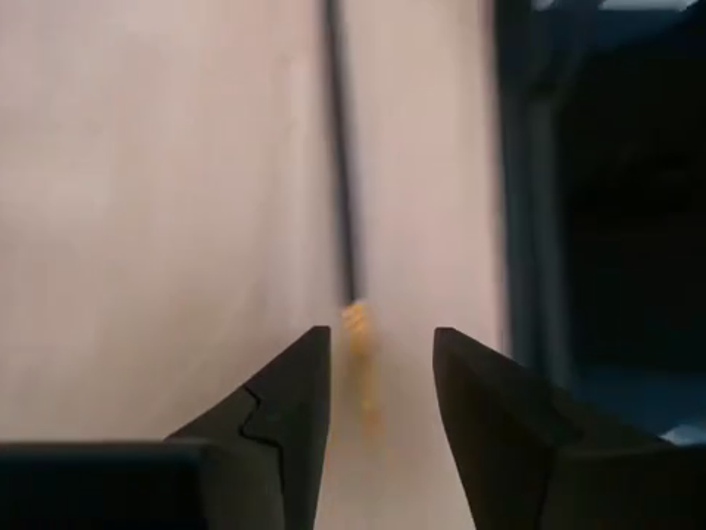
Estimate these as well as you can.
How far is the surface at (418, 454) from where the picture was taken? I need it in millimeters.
128mm
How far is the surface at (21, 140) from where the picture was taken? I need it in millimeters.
108mm
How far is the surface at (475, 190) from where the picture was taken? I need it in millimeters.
147mm
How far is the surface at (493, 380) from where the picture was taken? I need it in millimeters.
76mm
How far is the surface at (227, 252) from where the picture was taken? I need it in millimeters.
120mm
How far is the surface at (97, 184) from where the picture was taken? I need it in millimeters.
112mm
